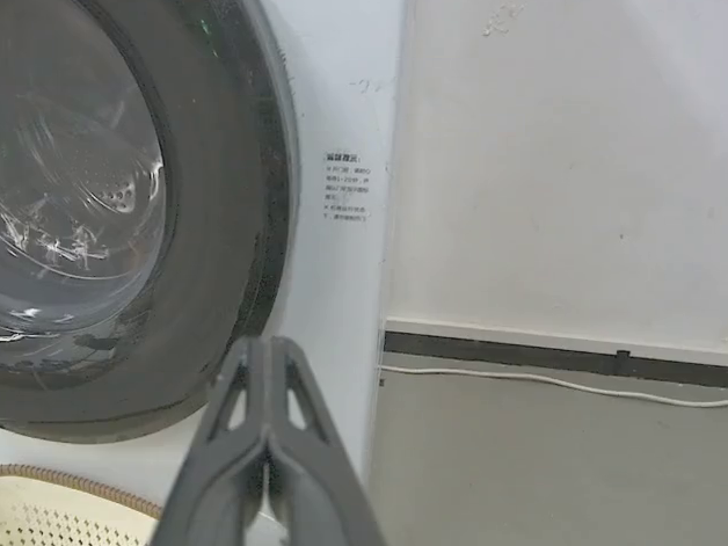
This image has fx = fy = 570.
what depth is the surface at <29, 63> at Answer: 16.1 in
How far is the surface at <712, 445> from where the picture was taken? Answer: 35.8 in
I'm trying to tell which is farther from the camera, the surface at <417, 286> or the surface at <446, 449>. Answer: The surface at <417, 286>
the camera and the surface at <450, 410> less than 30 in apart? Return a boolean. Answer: False
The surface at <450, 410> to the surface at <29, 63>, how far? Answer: 30.2 in
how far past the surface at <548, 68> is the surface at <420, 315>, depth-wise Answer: 6.8 in
